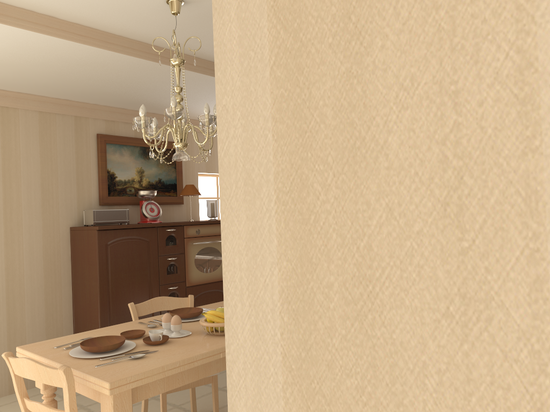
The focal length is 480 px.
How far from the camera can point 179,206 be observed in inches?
207

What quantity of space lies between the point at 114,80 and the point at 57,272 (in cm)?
178

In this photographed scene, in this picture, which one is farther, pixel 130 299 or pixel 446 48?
pixel 130 299

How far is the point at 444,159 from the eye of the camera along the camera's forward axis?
227 millimetres

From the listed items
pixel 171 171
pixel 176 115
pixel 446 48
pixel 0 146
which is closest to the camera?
pixel 446 48

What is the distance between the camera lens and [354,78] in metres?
0.26

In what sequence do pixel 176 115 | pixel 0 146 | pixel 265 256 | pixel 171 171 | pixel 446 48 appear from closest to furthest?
pixel 446 48 → pixel 265 256 → pixel 176 115 → pixel 0 146 → pixel 171 171

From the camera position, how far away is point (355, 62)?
259 mm

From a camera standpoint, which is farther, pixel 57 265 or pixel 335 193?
pixel 57 265

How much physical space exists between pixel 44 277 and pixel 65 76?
68.0 inches

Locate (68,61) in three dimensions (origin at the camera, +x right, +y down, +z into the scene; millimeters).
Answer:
(-1421, -996, 3278)

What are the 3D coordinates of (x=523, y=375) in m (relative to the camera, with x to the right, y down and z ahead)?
(0.11, 0.07, 0.21)

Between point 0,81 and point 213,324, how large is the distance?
8.89 feet

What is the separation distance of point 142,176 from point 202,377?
301 centimetres

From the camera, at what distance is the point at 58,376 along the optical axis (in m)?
1.86

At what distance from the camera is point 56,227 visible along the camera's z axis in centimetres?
423

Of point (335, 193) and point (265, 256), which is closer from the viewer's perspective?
point (335, 193)

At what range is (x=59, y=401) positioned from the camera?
370 cm

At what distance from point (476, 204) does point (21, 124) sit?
449 centimetres

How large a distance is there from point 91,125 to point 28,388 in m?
2.38

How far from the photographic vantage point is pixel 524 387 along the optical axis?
0.67 ft

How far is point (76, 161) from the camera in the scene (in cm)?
439

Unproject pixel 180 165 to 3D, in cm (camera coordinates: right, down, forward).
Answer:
(-104, -45, 523)
